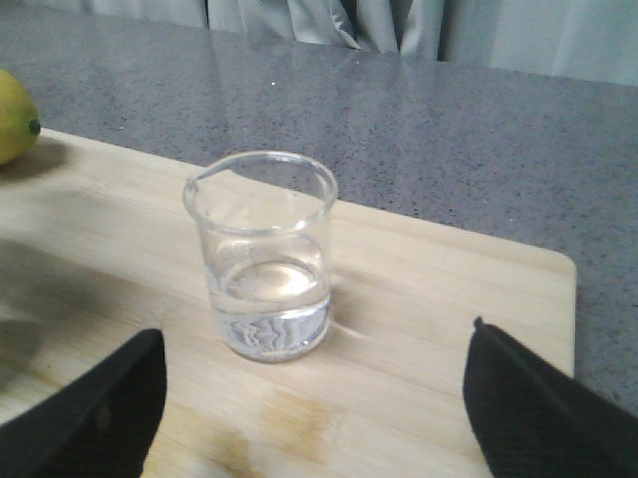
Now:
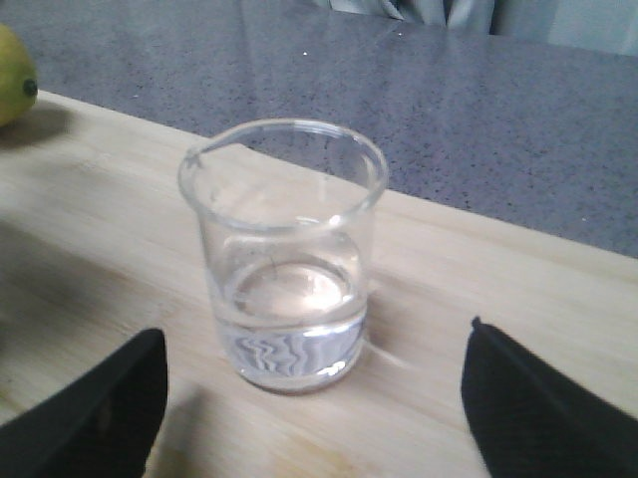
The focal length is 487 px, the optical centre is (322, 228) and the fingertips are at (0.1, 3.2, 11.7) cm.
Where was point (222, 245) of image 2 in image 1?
[217, 249]
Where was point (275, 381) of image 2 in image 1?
[261, 353]
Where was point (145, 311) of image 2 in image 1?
[152, 308]
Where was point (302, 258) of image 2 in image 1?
[277, 258]
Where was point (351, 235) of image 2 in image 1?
[314, 237]
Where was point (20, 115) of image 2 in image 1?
[25, 150]
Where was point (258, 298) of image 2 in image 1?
[246, 287]
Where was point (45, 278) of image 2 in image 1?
[64, 286]
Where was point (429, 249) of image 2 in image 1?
[381, 249]
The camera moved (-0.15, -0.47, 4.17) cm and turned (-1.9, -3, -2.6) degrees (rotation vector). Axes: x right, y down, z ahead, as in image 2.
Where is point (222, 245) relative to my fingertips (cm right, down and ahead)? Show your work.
In image 1: (217, 249)
Lens distortion: small
With the camera's turn undone = (217, 249) rotated by (1.9, 3, 2.6) degrees = (243, 229)
Shift in x = 243 - 222 = 21 px
Pixels from centre = 243 - 322 = -79 px
Depth = (focal length × move right - pixels from centre × move ahead) / shift = (487 × (-0.15) - (-79) × 4.17) / 21 = (-73.05 - (-329.43)) / 21 = 256.38 / 21 = 12.2 cm
Right of the camera = (x - centre x) × depth / focal length = (222 - 322) × 12.2 / 487 = -2.5 cm
Down from the camera = (y - centre y) × depth / focal length = (245 - 228) × 12.2 / 487 = 0.4 cm
Offset = (right, down, depth) - fingertips = (-2.5, 0.4, 12.2) - (0.1, 3.2, 11.7) = (-2.6, -2.8, 0.5) cm
Between the fingers? no
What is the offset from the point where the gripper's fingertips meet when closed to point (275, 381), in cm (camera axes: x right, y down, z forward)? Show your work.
In image 1: (261, 353)
Lens distortion: small
With the camera's turn undone = (261, 353) rotated by (1.9, 3, 2.6) degrees = (282, 333)
Shift in y = 333 - 381 = -48 px
Pixels from centre = 333 - 228 = 105 px
Depth = (focal length × move down - pixels from centre × move ahead) / shift = (487 × (-0.47) - 105 × 4.17) / (-48) = (-228.89 - 437.85) / (-48) = -666.74 / (-48) = 13.9 cm
Right of the camera = (x - centre x) × depth / focal length = (275 - 322) × 13.9 / 487 = -1.3 cm
Down from the camera = (y - centre y) × depth / focal length = (381 - 228) × 13.9 / 487 = 4.4 cm
Offset = (right, down, depth) - fingertips = (-1.3, 4.4, 13.9) - (0.1, 3.2, 11.7) = (-1.4, 1.2, 2.2) cm
Between the fingers? no
